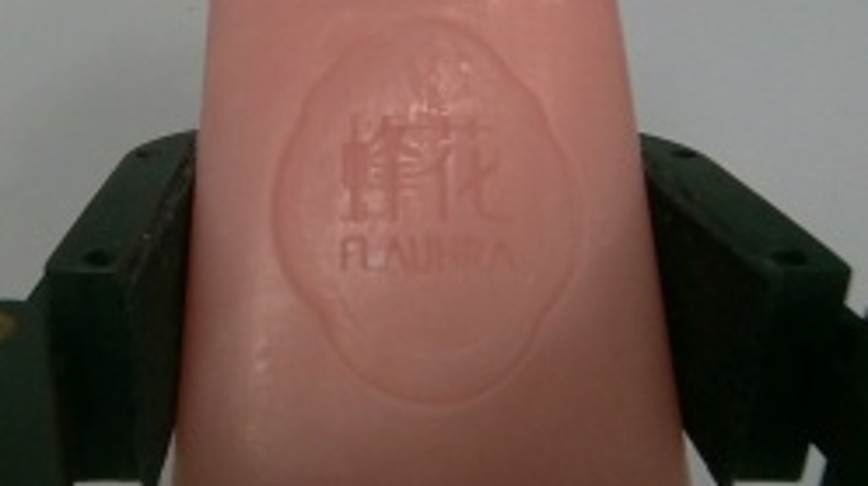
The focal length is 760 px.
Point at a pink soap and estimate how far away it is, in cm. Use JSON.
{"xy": [432, 417], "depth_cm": 7.3}
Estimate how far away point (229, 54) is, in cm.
8.7
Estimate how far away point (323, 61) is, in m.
0.085
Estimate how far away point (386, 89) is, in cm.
8.3
